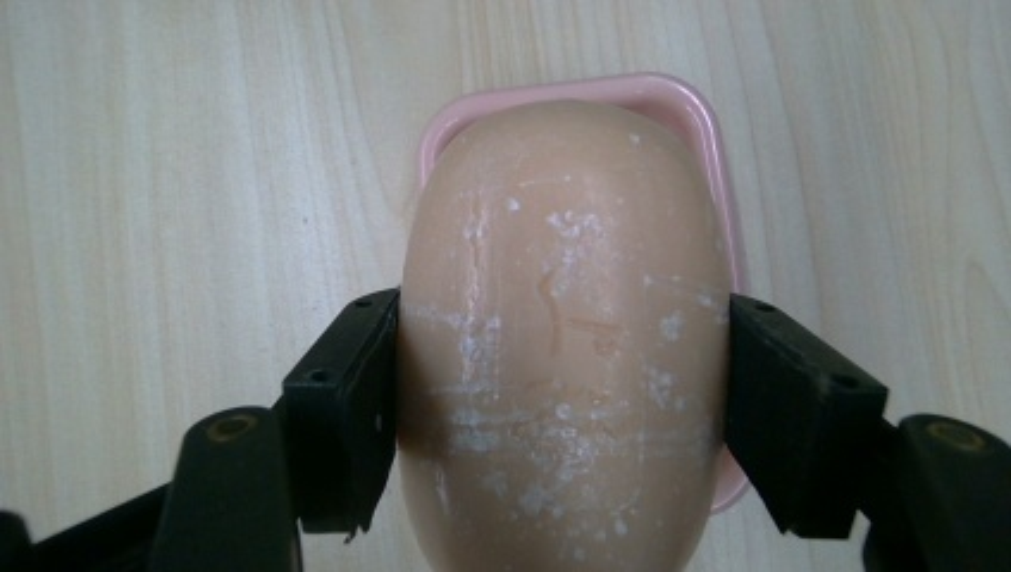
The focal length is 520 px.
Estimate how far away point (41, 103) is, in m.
0.185
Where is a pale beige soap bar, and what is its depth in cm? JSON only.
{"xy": [563, 342], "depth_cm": 7.3}
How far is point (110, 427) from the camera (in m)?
0.178
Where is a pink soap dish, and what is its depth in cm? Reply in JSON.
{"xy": [659, 96], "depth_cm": 14.3}
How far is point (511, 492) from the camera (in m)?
0.072
